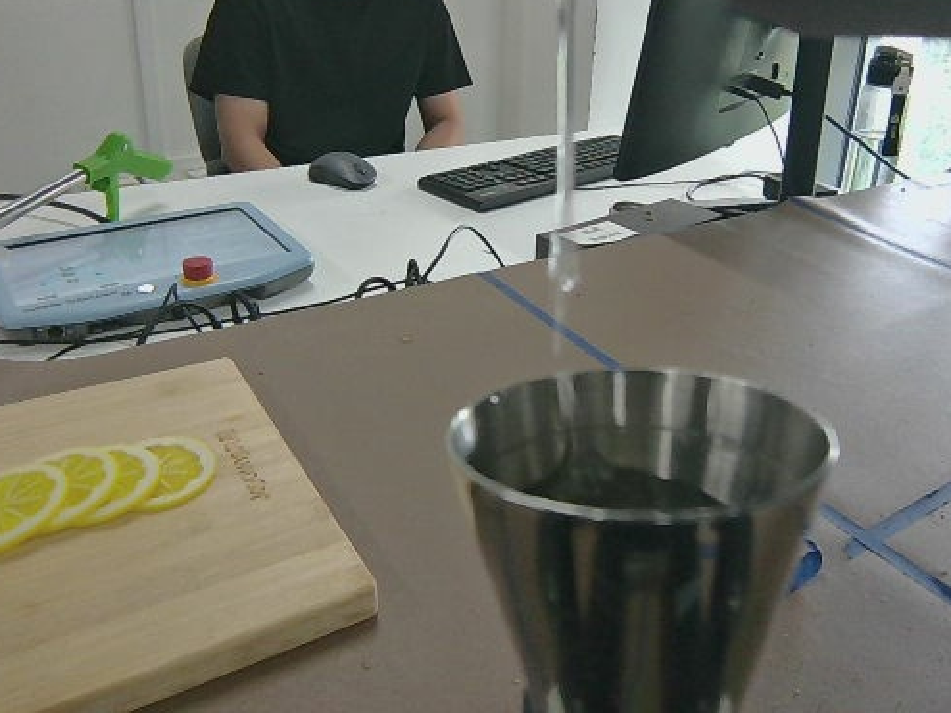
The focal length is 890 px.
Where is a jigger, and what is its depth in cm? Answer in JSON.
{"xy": [644, 529], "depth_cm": 16.2}
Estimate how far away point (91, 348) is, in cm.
80.8
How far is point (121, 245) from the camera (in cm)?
97.0
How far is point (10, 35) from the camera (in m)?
2.131
